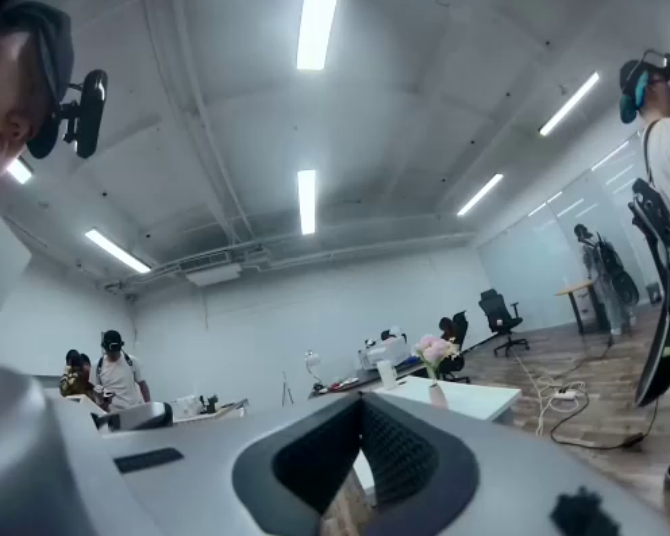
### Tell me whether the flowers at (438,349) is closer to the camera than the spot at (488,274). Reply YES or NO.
YES

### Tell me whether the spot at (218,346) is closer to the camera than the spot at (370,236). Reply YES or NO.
YES

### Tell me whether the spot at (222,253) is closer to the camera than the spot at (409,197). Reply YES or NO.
YES

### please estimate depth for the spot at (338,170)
3.27 metres

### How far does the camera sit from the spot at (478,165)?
3.36 metres

